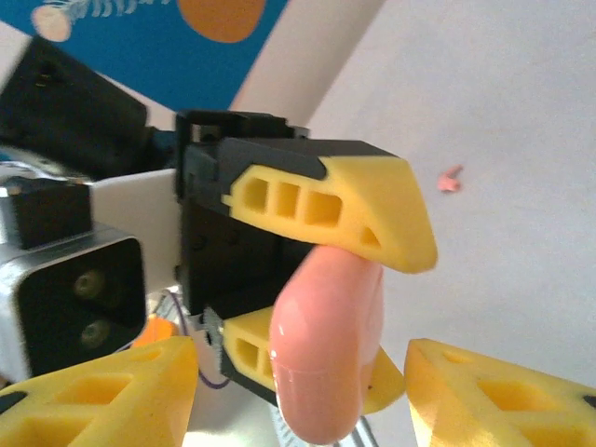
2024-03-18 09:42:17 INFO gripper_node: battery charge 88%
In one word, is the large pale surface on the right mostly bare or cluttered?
Bare
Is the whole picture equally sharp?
No, the background and the parts nearest the camera look blurry.
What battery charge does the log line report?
88%
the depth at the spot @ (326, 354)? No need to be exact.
8 cm
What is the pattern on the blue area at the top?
A white leafy design and an orange round shape
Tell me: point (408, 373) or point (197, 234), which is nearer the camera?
Point (408, 373)
